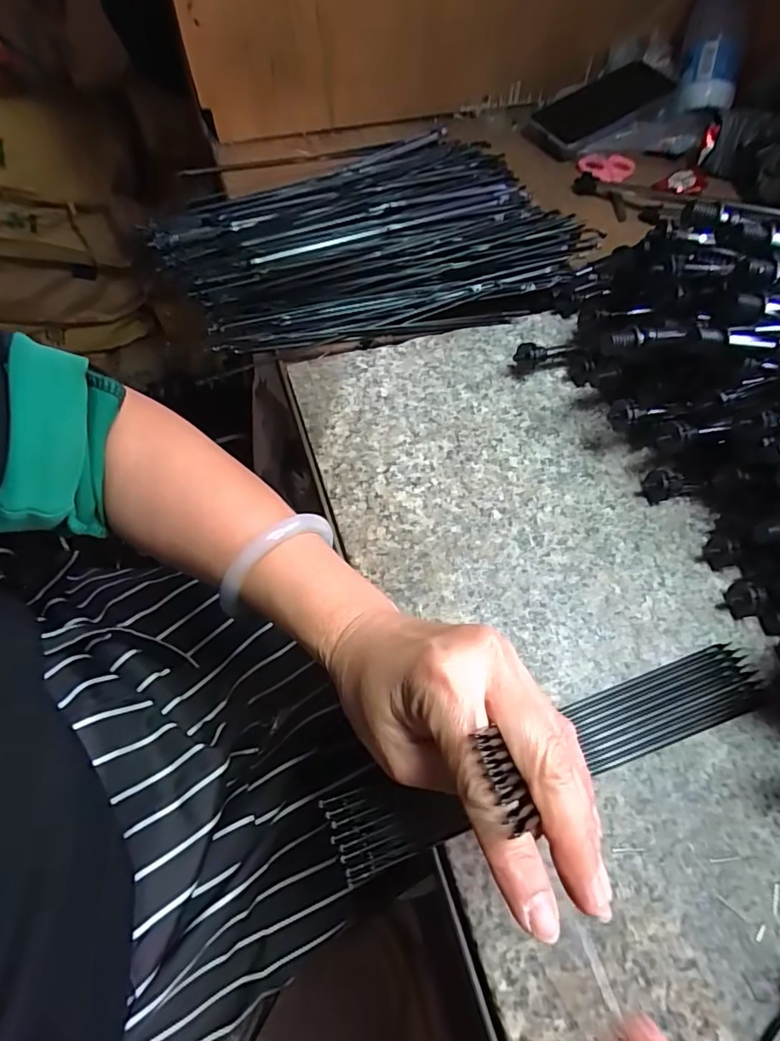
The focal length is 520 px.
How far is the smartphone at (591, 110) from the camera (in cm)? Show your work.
Opposite edges: (535, 144), (667, 76)
Physical size parallel to the image plane ~ 16.5 cm
Size in pixels = sqrt((667 - 535)**2 + (144 - 76)**2) = 148 px
Depth = focal length * physical size / size in pixels = 520 * 16.5 / 148 = 58.0 cm
